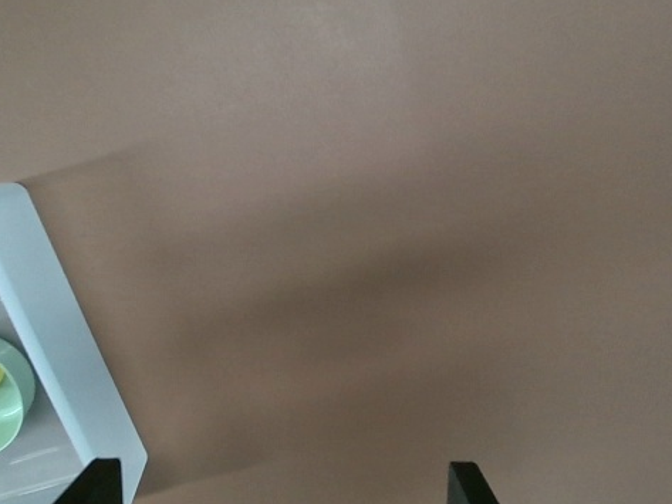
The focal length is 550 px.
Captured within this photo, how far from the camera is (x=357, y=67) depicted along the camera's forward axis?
1.514 ft

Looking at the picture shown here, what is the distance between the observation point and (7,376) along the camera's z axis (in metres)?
0.514

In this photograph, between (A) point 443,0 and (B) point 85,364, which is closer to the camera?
(A) point 443,0

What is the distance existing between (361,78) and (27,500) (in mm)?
537

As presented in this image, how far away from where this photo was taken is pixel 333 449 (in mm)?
555

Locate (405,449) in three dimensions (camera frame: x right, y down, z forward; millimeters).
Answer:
(70, 200, 555)

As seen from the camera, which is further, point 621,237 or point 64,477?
point 64,477

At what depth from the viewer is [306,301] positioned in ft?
1.687

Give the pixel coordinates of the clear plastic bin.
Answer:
[50, 298]

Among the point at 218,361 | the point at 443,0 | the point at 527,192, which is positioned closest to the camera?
the point at 443,0

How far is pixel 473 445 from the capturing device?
0.554 meters

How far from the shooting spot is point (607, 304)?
0.517 meters

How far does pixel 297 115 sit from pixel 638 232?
321mm

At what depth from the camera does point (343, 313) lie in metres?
0.517

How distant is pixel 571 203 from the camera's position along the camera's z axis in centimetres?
49.2

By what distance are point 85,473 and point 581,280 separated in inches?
18.68

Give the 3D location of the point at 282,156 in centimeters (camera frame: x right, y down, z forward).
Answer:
(-4.7, -8.3, 48.0)

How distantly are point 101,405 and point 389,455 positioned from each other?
284 millimetres
